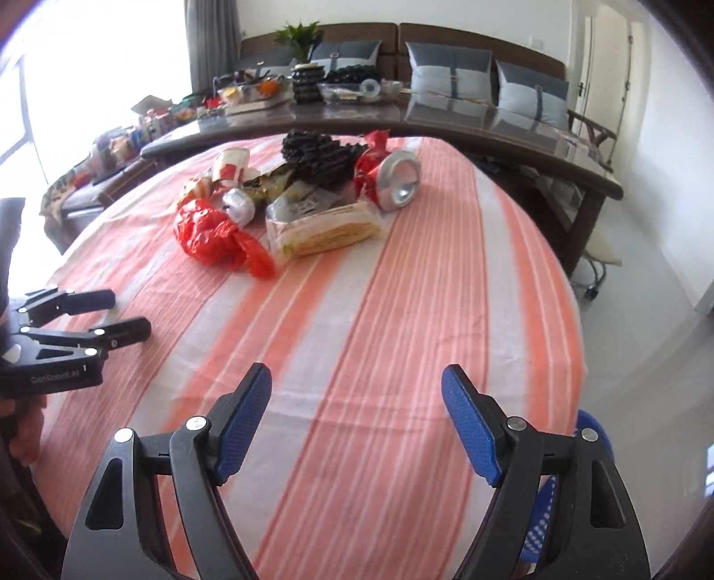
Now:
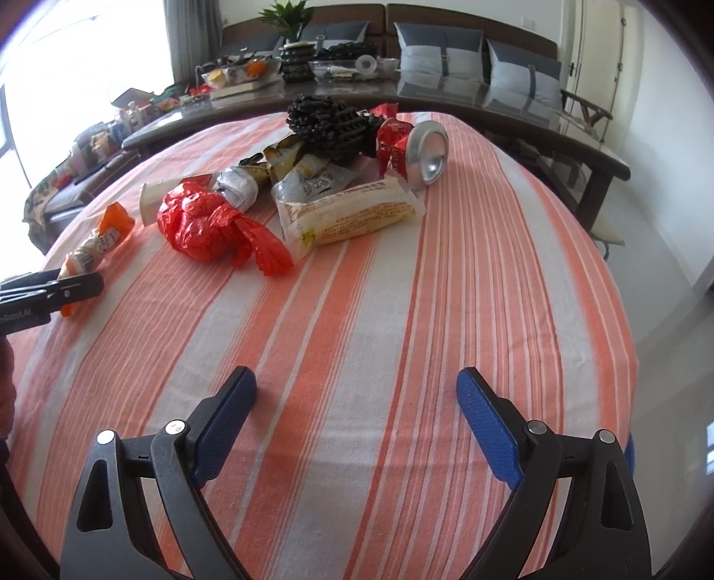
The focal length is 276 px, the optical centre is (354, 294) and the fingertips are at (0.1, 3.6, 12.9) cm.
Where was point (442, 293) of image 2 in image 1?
[390, 297]
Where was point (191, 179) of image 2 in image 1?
[202, 196]
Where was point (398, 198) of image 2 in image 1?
[364, 219]
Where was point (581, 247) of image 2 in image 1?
[538, 263]
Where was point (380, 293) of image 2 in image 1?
[340, 295]
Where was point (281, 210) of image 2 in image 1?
[269, 227]
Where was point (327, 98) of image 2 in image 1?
[316, 131]
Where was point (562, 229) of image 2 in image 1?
[521, 246]
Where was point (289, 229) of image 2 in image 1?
[274, 242]
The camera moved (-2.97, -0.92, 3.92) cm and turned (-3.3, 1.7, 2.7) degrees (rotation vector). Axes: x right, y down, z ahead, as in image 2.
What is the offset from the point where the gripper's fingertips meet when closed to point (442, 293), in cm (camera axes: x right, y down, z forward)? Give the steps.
In image 1: (390, 297)
Lens distortion: small
Corrected for the turn = (390, 297) rotated by (3.3, -1.7, -2.7) degrees = (381, 280)
Parallax in x = 381 - 442 = -61 px
Pixels from centre = 381 - 354 = 27 px
Depth = (focal length · move right - pixels from centre · move ahead) / parallax = (276 · (-2.97) - 27 · 3.92) / (-61) = (-819.72 - 105.84) / (-61) = -925.56 / (-61) = 15.2 cm
Right of the camera ≈ 5.0 cm
Down from the camera ≈ -0.1 cm
From the fingertips = (right, down, depth) - fingertips = (5.0, -0.1, 15.2) - (0.1, 3.6, 12.9) = (4.9, -3.7, 2.3) cm
Between the fingers? no
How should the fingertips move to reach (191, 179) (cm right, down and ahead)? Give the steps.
In image 1: (202, 196)
Lens distortion: too large to triangulate
Depth ≈ 20.3 cm
Right of the camera ≈ -14.9 cm
Down from the camera ≈ -10.6 cm
From the fingertips = (right, down, depth) - fingertips = (-14.9, -10.6, 20.3) - (0.1, 3.6, 12.9) = (-15.0, -14.2, 7.4) cm
Between the fingers? no
